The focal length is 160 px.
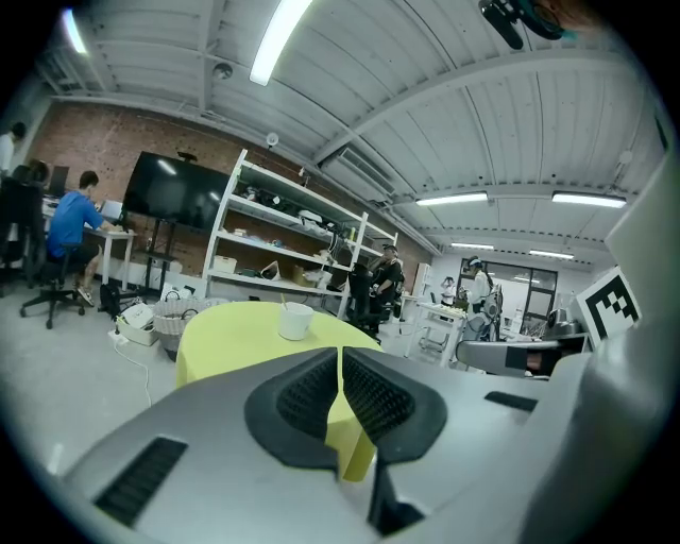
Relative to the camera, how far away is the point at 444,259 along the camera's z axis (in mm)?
6026

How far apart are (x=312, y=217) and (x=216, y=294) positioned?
185.6 centimetres

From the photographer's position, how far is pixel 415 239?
5.077 meters

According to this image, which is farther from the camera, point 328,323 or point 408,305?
point 408,305

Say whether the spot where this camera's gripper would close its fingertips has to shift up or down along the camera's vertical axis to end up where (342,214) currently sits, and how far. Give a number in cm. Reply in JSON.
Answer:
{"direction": "up", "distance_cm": 97.6}

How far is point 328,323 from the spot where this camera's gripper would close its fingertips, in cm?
62.9

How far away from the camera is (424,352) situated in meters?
2.489

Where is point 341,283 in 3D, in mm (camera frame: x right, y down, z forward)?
(40, 317, 3414)

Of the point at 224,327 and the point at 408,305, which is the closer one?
the point at 224,327

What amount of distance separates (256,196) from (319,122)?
151.4 centimetres

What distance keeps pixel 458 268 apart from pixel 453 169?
4816 mm

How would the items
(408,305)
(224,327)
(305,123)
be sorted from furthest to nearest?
1. (408,305)
2. (305,123)
3. (224,327)

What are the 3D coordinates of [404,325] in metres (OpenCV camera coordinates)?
(1.702, 1.517, 3.955)

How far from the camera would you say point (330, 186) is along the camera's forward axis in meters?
3.064

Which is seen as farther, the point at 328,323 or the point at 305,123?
the point at 305,123

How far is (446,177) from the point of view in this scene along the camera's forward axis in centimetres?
241.1

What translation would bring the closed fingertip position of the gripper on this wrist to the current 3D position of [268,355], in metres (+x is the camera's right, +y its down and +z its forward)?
(-0.189, 0.168, 0.251)

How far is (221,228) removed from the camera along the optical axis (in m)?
1.652

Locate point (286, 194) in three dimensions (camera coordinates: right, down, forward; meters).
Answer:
(-0.833, -1.148, 2.327)

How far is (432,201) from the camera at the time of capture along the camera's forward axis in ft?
8.615

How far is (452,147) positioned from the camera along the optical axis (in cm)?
171.9

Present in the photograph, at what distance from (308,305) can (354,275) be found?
1.258m

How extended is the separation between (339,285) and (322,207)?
161.8 cm

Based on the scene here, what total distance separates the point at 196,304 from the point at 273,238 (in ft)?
5.286

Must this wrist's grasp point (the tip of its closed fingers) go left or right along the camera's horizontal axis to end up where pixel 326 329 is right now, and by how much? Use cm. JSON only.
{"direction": "left", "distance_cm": 6.1}

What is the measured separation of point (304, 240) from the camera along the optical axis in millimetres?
2842

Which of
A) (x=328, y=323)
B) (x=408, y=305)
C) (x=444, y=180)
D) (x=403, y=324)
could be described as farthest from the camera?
(x=408, y=305)
